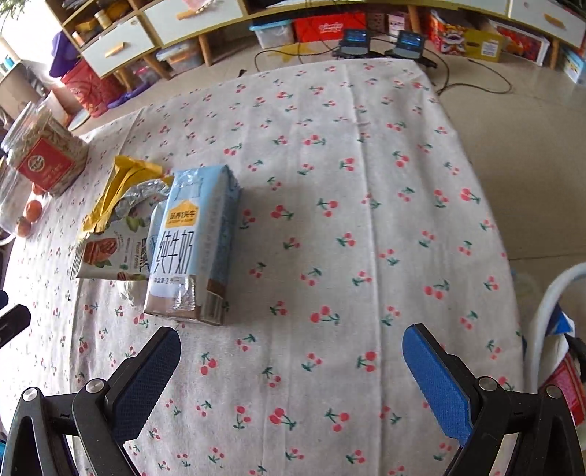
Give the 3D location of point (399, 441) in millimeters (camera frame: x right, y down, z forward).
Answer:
(79, 144, 128)

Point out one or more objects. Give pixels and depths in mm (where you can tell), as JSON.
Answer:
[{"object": "nut snack packet", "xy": [110, 252]}, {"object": "red label", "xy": [44, 157]}, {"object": "yellow wrapper", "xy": [124, 179], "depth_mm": 237}, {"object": "light-blue milk carton", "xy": [194, 241], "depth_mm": 174}, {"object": "white trash bin", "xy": [549, 315]}]

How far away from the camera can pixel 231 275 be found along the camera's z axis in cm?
20.6

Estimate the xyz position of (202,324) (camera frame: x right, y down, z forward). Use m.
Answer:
(-0.076, 0.069, 0.197)

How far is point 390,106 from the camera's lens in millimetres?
233

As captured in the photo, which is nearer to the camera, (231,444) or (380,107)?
(231,444)

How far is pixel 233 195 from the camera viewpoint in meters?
0.215

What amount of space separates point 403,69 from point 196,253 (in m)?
0.343

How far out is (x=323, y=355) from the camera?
16.7cm

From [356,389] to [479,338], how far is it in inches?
4.11

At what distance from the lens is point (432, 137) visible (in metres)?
0.213

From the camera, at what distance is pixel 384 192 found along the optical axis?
20.0 centimetres

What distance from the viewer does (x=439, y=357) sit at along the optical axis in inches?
2.90

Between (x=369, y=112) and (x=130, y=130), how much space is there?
1.272ft

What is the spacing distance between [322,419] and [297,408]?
0.020m

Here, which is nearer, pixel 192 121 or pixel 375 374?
pixel 375 374

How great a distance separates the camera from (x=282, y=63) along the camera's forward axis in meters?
0.850
